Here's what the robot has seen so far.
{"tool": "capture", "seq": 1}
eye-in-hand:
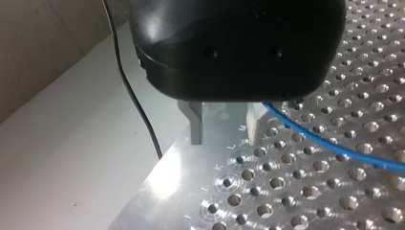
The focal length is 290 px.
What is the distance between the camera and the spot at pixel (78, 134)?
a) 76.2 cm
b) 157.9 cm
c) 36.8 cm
b)
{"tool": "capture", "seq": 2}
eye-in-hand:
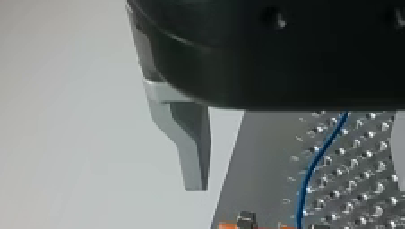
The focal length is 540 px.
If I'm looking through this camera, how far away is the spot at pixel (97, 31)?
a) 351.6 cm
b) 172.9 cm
b)
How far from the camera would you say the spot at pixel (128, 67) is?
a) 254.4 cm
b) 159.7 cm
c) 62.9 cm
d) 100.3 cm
b)
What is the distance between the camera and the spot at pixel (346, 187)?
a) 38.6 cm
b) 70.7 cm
a)
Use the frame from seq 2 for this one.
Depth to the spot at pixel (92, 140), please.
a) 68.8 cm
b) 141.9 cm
b)
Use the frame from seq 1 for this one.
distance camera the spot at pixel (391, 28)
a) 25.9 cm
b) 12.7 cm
a)
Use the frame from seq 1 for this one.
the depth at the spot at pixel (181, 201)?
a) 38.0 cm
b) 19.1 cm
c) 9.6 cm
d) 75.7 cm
b)
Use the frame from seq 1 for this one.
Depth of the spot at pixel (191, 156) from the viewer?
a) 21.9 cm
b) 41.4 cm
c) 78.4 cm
a)
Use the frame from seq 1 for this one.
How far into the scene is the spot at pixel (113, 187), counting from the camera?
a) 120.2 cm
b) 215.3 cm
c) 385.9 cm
a)
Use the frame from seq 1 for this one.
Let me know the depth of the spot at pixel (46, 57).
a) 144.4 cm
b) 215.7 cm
b)
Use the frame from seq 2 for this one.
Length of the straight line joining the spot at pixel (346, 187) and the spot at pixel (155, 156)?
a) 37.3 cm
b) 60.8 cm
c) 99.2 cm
c)
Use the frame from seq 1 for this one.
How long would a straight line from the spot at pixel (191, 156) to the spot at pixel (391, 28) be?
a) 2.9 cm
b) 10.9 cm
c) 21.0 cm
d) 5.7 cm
c)
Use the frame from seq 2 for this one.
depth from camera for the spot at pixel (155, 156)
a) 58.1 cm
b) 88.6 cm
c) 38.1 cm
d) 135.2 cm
d)
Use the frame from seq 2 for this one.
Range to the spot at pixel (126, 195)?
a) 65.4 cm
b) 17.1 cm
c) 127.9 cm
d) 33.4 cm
c)
